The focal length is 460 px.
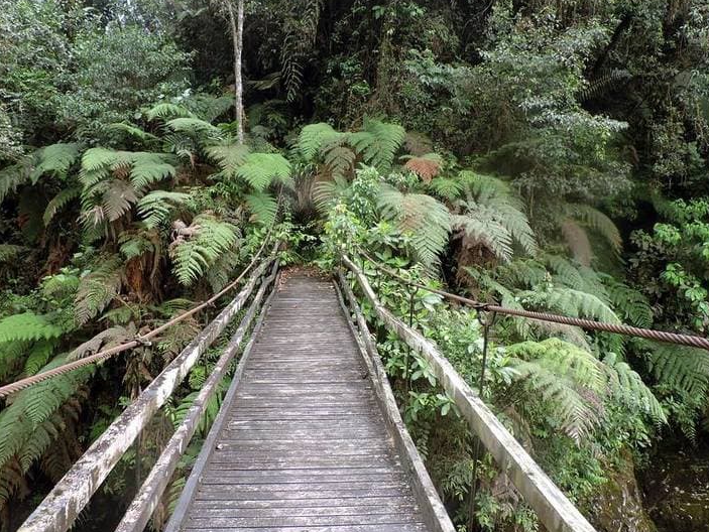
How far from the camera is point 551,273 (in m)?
6.78

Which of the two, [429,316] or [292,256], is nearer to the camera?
[429,316]

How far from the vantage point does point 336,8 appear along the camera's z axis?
1017cm

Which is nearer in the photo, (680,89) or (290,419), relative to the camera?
(290,419)

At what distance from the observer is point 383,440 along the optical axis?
3.00 m

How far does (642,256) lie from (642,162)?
1.98 metres

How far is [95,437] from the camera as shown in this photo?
16.2ft

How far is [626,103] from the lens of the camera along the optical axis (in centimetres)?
865

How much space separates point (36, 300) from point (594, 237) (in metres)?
8.45

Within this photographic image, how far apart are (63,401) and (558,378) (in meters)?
4.79

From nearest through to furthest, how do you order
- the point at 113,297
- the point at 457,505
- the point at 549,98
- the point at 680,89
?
the point at 457,505 < the point at 113,297 < the point at 549,98 < the point at 680,89

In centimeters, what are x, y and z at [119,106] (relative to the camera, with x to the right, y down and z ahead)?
(-391, -266, 751)

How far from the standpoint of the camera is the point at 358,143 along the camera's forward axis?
25.0 feet

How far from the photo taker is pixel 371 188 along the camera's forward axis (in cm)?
692

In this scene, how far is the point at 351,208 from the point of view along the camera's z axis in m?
7.06

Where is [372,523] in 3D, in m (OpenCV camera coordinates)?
(0.09, 1.24, 2.20)

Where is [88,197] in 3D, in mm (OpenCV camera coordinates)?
(-3472, -888, 5870)

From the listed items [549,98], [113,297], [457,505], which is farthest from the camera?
[549,98]

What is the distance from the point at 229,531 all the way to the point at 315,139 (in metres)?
6.54

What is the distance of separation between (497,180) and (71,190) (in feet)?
20.5

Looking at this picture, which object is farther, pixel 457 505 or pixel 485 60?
pixel 485 60

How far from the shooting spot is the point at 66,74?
25.1 feet

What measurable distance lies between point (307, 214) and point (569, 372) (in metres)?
6.26
